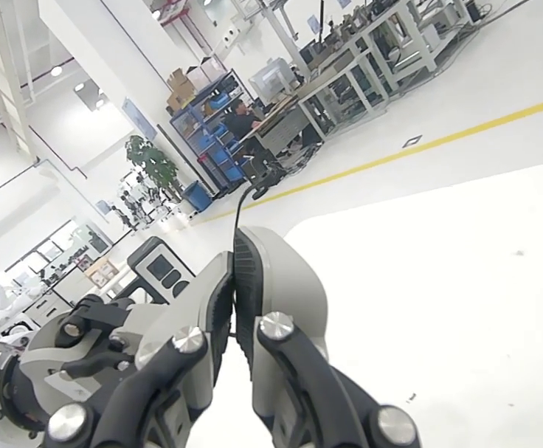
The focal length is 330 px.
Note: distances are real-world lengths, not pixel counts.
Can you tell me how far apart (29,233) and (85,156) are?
71.39 inches

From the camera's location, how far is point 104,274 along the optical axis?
271.1cm

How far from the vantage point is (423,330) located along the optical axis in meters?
0.383

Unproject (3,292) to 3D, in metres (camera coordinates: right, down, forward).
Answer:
(-2.098, 0.538, 2.285)

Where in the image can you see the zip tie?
(240, 205)

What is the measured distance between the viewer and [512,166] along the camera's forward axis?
173.4 centimetres

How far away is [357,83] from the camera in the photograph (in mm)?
3811

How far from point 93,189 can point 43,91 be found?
204.9cm

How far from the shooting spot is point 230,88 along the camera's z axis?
180.65 inches

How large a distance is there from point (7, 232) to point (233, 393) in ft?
22.844

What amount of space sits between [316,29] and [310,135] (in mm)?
1380

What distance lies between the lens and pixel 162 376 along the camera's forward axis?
71 mm

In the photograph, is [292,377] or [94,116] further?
[94,116]

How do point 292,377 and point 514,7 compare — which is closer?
point 292,377

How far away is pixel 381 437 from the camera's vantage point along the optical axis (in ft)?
0.220

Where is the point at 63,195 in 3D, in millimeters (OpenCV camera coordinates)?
(-4159, -541, 6081)

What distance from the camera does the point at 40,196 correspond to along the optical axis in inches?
232.44

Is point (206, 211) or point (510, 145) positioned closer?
point (510, 145)
